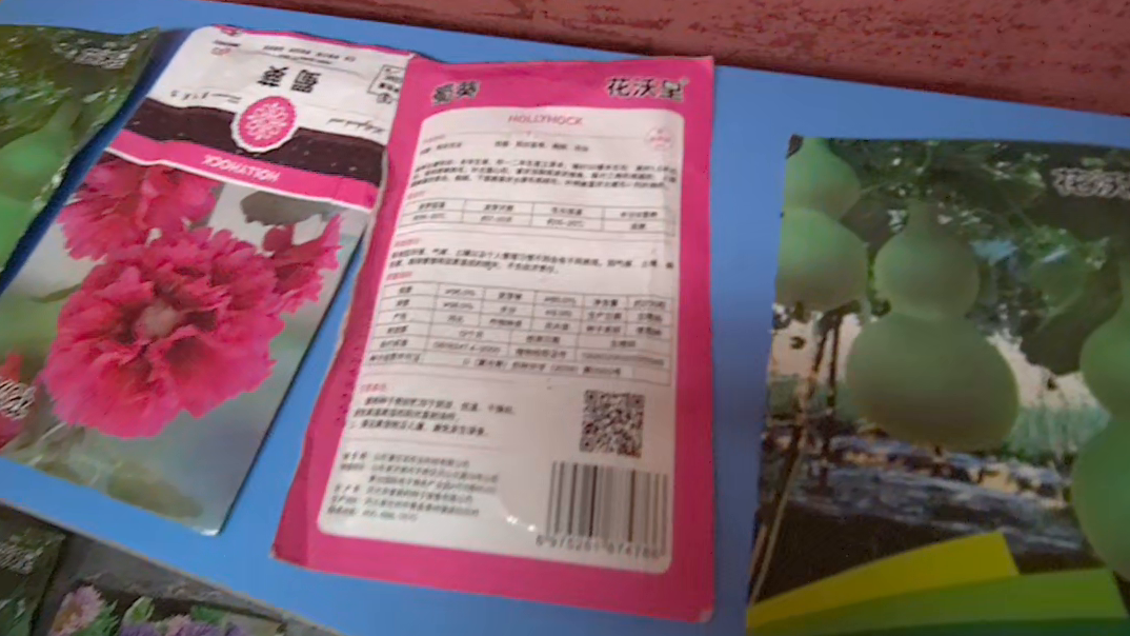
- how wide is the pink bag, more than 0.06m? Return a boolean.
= True
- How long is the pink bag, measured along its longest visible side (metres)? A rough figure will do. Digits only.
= 0.17
